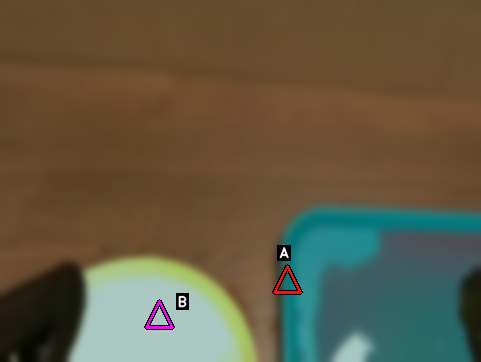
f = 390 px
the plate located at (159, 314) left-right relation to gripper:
Left
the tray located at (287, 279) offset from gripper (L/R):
Right: 1.2 cm
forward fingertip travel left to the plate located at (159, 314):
14.9 cm
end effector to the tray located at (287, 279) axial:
18.7 cm
